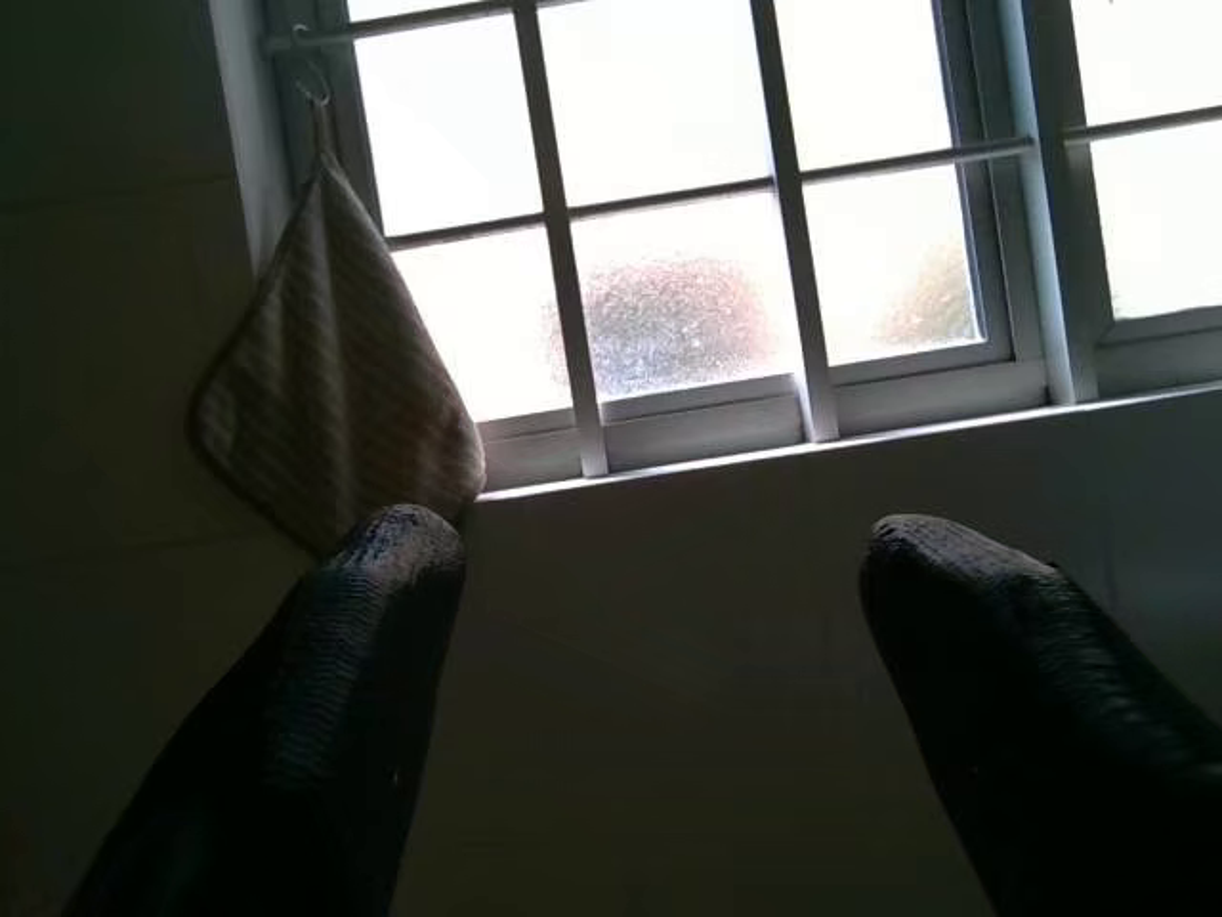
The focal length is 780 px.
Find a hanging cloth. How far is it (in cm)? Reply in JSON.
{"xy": [335, 409], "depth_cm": 52.4}
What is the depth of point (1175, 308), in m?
0.61
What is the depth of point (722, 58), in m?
0.60
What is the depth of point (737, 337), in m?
0.62
